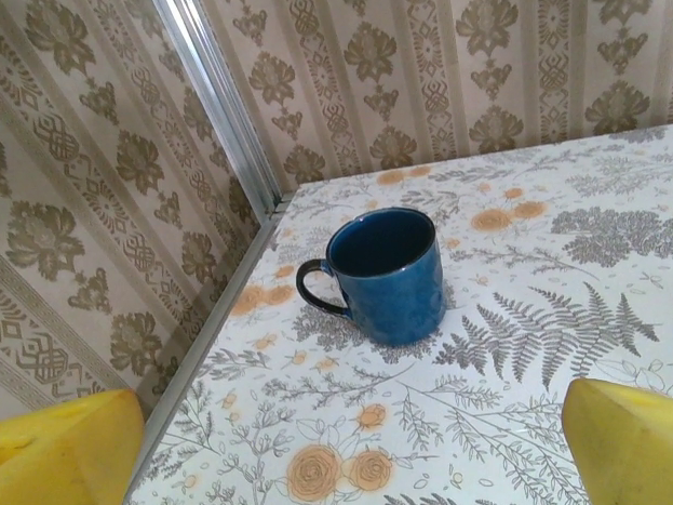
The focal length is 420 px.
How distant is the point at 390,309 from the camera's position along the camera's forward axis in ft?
1.056

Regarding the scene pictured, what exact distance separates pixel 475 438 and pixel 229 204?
47.2 centimetres

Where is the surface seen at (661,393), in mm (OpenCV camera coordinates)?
(206, 89, 261)

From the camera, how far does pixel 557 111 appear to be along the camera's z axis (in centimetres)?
52.7

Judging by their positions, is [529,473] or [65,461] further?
[529,473]

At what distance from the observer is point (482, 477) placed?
25.6 centimetres

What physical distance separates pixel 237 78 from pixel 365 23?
19.8 centimetres

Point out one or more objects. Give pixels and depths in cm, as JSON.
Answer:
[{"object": "blue mug", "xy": [385, 275], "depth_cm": 29.9}]

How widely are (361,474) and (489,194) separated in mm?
343

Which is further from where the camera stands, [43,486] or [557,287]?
[557,287]

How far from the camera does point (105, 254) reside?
0.418 metres

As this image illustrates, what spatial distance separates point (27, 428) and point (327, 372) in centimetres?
29.3

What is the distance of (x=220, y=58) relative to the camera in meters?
0.573

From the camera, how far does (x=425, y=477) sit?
0.266 m

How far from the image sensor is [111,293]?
0.420 metres

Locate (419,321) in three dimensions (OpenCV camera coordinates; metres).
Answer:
(0.066, 0.055, 0.336)

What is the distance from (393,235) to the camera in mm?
370

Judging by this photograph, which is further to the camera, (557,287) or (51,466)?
(557,287)
